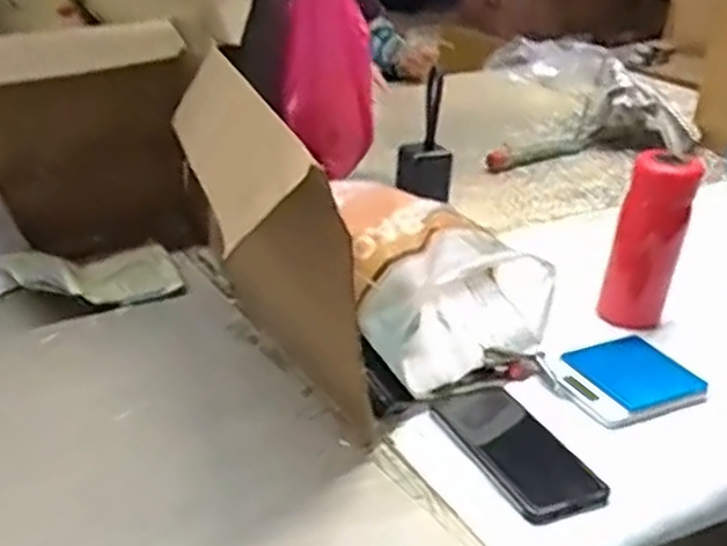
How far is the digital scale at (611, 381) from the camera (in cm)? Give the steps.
Endpoints: (536, 356), (707, 394)
Real span: about 16.8 cm
Apparent span = sqrt((707 - 536)^2 + (394 - 356)^2) = 175 px
Focal length: about 800 px
Distance = focal length * real span / apparent span = 800 * 16.8 / 175 = 76.8 cm
